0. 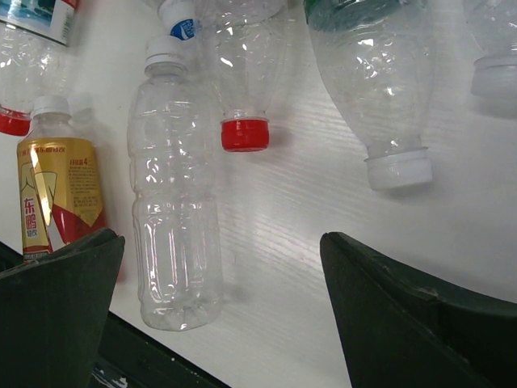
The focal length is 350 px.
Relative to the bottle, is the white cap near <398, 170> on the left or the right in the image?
right
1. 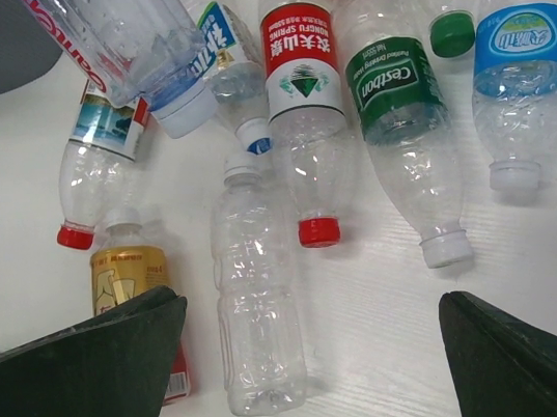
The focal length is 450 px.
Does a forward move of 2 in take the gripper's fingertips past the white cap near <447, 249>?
nope
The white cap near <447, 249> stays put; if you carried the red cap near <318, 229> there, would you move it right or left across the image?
right
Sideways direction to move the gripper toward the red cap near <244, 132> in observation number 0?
right
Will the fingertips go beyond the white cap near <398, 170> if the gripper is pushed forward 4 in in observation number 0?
yep
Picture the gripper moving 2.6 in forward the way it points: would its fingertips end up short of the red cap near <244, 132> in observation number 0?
yep
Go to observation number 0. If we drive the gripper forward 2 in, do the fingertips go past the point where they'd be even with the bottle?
nope
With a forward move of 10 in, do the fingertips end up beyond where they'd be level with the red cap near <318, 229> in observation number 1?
yep
